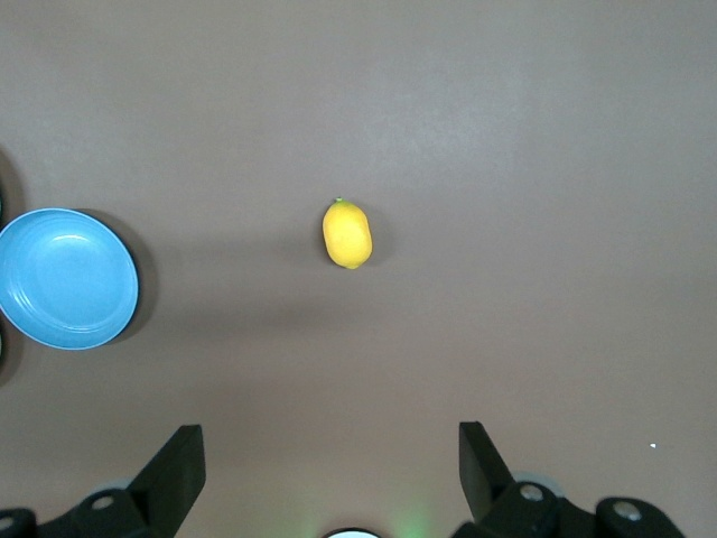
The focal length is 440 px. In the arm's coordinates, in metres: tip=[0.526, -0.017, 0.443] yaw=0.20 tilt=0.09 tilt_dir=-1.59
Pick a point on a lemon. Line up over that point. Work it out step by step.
Lemon: at (347, 234)
Going straight down, the gripper lands at: (355, 255)
Gap right in the picture ≈ -0.009 m
Gap up in the picture ≈ 0.026 m
Picture right, in the arm's axes = (cos(yaw), sin(yaw)) = (cos(0.20), sin(0.20)) = (0.980, 0.199)
Picture up, in the arm's axes = (-sin(yaw), cos(yaw)) = (-0.199, 0.980)
Move = gap right × picture right + gap up × picture up = -0.009 × (0.980, 0.199) + 0.026 × (-0.199, 0.980) = (-0.014, 0.024) m
New position = tip + move = (0.526, -0.017) + (-0.014, 0.024) = (0.512, 0.007) m
Length of the move = √((-0.014)² + 0.024²) = 0.028 m
Lined up already (within 0.02 m)? 0.028 ≥ 0.02, so no
